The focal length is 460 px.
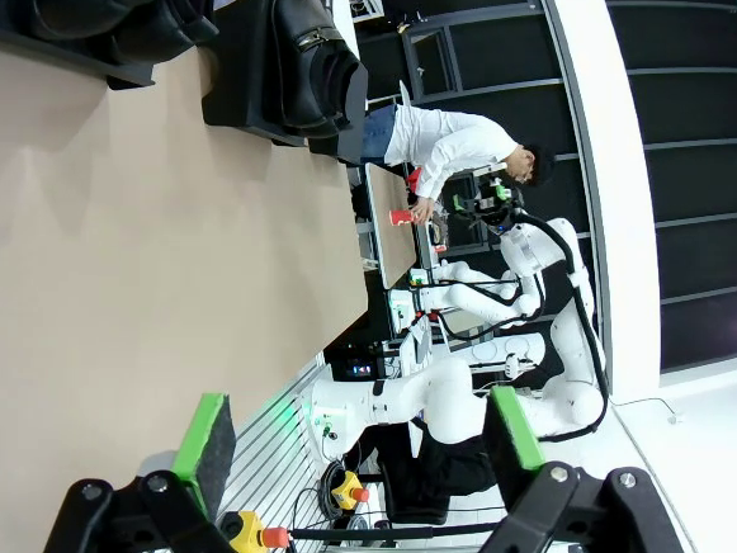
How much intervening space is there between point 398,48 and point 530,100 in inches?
61.13

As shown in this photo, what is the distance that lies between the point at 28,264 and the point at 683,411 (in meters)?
4.707

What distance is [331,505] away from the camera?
1.064 metres

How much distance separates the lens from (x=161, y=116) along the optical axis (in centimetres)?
46.2

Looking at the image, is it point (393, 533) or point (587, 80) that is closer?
point (393, 533)

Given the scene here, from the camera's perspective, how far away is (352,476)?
113.7 cm

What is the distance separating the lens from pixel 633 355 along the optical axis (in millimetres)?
4004

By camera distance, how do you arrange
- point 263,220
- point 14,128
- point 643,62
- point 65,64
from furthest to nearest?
1. point 643,62
2. point 263,220
3. point 65,64
4. point 14,128

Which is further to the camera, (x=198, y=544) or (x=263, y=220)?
(x=263, y=220)

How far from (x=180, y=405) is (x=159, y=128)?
30.1 centimetres

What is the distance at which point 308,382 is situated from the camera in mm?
1103

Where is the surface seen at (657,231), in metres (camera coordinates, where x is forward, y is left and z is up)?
(3.850, -2.812, 0.432)

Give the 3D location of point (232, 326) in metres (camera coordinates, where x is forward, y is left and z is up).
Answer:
(0.568, 0.173, -0.064)

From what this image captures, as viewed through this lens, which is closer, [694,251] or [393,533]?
[393,533]

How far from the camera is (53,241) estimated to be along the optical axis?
307 millimetres

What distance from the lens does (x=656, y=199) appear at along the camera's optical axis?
380.3 cm

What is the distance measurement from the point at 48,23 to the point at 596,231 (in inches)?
180.55

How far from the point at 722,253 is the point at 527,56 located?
2854 millimetres

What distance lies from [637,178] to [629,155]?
0.229 metres

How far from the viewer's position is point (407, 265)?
2.764m

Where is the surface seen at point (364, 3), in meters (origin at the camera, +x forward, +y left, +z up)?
(3.716, 0.028, 2.509)

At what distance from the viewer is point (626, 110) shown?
374.4 cm

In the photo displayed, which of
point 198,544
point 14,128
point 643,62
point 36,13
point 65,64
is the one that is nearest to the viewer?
point 198,544
